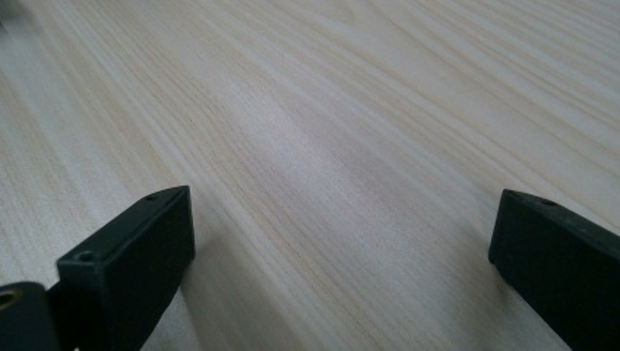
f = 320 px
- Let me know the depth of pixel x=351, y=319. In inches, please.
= 3.5
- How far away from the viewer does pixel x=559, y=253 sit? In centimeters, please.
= 6.2
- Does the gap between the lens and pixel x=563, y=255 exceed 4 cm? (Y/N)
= Y
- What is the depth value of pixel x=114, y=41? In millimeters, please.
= 144
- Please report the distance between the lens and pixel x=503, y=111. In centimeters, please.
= 12.2
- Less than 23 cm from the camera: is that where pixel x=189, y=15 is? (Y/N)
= Y
